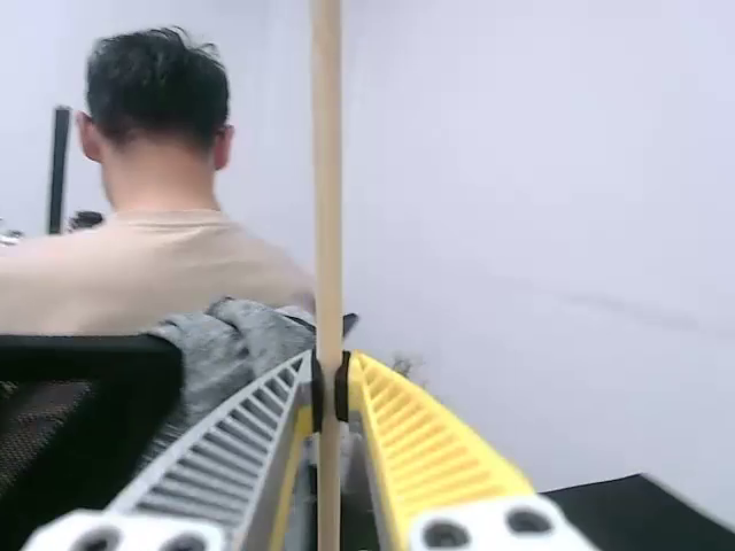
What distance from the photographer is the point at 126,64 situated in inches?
21.26

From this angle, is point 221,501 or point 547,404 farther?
point 547,404

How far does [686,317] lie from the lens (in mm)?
693

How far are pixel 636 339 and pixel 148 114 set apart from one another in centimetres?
69.7

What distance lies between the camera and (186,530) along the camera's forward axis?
0.229 feet

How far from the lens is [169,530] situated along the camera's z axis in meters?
0.070

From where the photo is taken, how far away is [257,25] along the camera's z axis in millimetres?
1632

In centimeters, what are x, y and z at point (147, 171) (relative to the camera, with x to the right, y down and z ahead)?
(-22.5, -10.5, 56.8)

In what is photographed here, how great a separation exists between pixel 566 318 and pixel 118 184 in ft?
2.182

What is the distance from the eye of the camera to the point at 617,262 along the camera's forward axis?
0.765m

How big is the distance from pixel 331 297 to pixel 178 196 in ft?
1.627

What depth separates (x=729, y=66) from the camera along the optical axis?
2.128 feet

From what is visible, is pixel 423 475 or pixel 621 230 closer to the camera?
pixel 423 475

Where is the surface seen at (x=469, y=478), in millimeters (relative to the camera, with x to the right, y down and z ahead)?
(19, 34, 85)

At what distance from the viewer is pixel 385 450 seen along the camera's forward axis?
0.309 ft

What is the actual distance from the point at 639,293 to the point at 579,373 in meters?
0.154

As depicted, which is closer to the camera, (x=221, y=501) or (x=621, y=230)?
(x=221, y=501)

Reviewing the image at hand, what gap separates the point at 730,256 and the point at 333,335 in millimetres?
706

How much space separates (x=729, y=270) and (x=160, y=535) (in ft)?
2.515

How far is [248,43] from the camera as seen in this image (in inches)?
64.41

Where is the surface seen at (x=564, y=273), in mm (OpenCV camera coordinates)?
(332, 9, 828)
